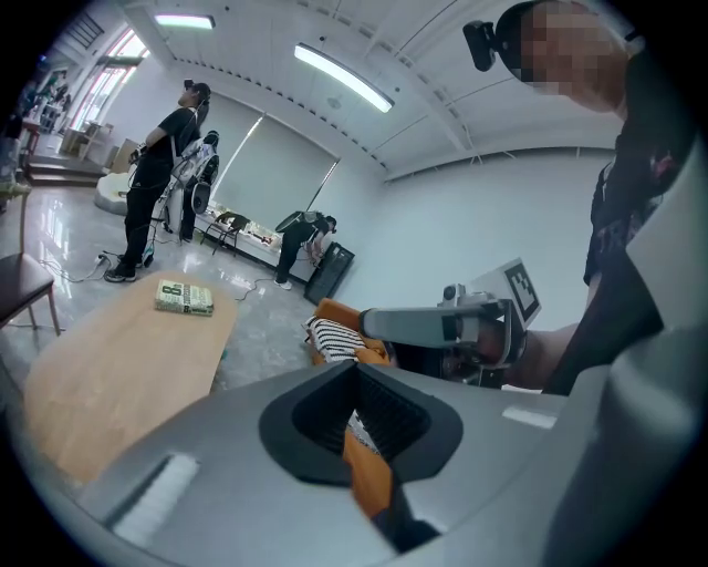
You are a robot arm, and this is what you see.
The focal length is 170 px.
measured depth of the surface at (337, 239): 3.30 meters
line length the surface at (412, 185) to the surface at (220, 154): 3.54 meters
depth of the surface at (316, 268): 3.07 meters
camera range to the surface at (243, 158): 2.39 meters
